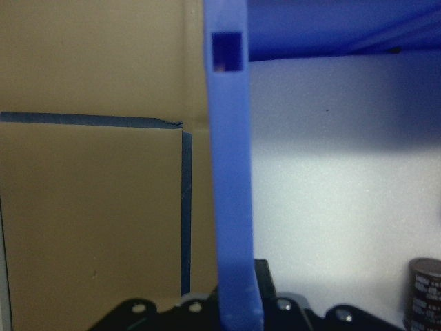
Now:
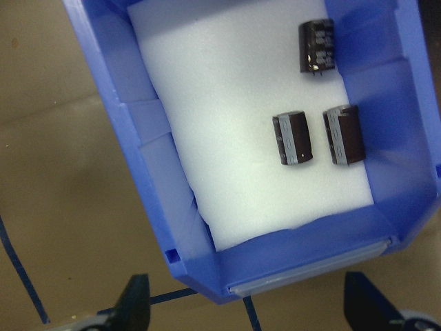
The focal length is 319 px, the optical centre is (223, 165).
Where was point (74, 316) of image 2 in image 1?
out of view
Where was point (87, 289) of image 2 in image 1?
out of view
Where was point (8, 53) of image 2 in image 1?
out of view
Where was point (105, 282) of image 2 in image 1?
[23, 79]
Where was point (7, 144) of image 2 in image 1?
out of view
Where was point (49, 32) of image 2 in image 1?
out of view
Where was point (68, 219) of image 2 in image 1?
out of view
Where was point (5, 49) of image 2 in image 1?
out of view
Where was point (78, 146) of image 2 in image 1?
out of view
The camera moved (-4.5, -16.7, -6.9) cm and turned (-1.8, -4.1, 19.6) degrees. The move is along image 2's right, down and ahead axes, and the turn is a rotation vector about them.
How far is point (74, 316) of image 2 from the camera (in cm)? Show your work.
Same point in image 1: out of view, so can't triangulate
Depth by eye ≈ 39.2 cm
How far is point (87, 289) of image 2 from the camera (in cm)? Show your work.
Same point in image 1: out of view, so can't triangulate
Depth by eye ≈ 38.5 cm
